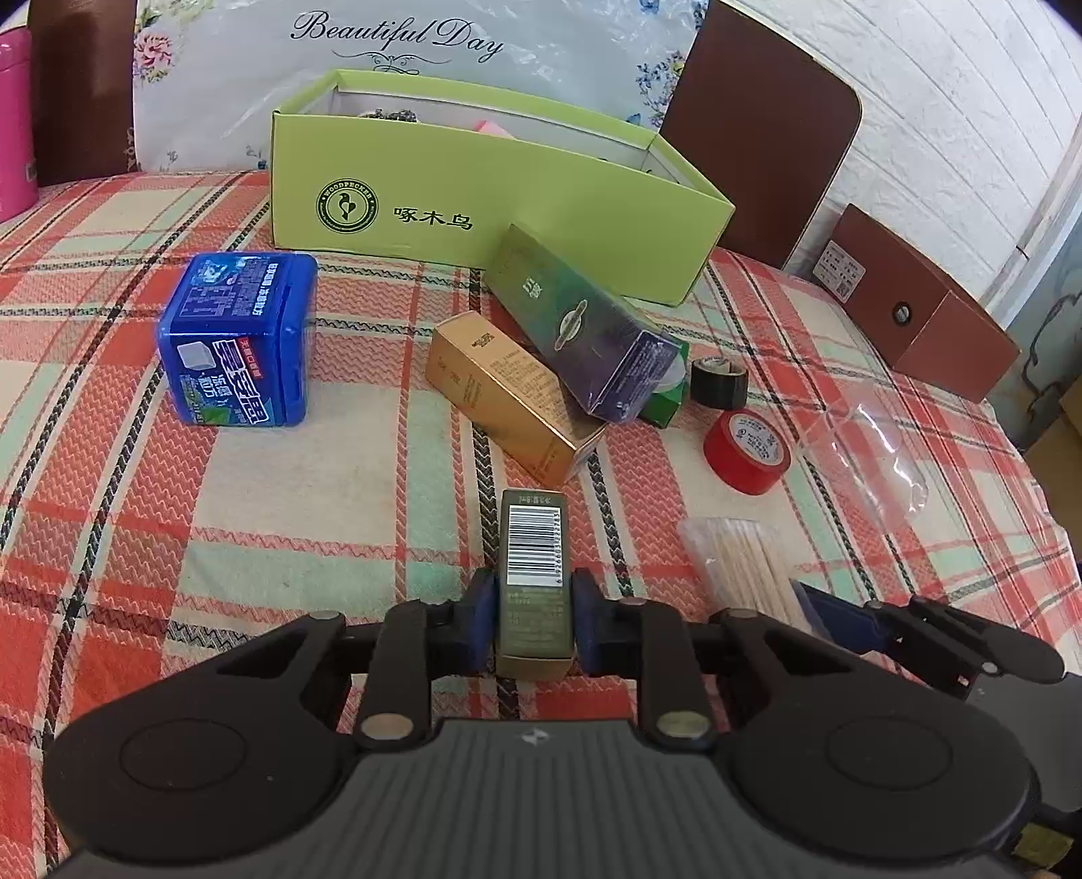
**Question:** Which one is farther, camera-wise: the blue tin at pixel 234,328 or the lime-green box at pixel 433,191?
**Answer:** The lime-green box is deeper.

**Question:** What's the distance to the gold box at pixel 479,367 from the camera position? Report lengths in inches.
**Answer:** The depth is 7.9 in.

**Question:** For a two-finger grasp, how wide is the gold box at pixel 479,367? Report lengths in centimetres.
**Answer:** Around 3.7 cm, I'd say.

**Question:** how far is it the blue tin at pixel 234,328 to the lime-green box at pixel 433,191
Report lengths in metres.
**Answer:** approx 0.153 m

